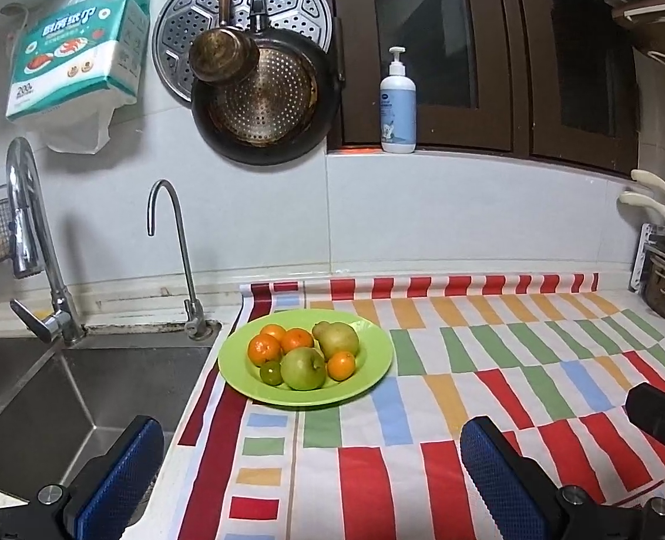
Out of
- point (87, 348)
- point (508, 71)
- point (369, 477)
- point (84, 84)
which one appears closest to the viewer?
point (369, 477)

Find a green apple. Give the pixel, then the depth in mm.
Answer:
(302, 367), 372 mm

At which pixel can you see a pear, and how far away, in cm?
(338, 339), 42.4 cm

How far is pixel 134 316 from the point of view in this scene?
60.2 centimetres

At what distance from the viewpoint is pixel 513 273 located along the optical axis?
629mm

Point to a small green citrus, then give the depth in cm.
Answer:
(270,371), 39.4 cm

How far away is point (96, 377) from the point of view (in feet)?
1.529

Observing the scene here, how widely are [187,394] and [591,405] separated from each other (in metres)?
0.520

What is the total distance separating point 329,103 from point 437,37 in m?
0.283

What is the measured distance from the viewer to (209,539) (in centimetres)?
21.3

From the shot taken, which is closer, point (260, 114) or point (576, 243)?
point (260, 114)

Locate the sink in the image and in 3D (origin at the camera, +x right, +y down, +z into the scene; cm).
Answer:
(40,387), at (-47.7, 17.5, 42.5)

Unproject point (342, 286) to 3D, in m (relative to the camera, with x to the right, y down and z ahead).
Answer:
(0.018, 0.028, 0.617)

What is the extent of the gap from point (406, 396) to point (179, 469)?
255 millimetres

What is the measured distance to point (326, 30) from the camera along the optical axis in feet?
1.591

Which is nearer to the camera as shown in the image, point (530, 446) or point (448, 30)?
point (530, 446)

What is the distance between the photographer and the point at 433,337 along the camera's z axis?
0.501 metres

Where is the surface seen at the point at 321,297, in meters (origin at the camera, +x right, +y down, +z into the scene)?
(-0.019, 0.048, 0.624)

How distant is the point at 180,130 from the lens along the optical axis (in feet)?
1.754

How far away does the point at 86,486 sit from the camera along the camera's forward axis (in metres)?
0.059

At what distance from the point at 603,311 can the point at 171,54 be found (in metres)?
0.896

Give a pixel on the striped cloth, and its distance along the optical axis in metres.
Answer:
[375, 481], 0.273 metres
